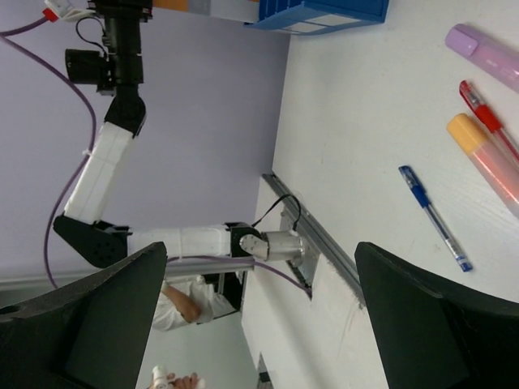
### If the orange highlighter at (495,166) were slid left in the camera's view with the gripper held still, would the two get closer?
yes

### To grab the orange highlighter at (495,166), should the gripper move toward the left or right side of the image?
right

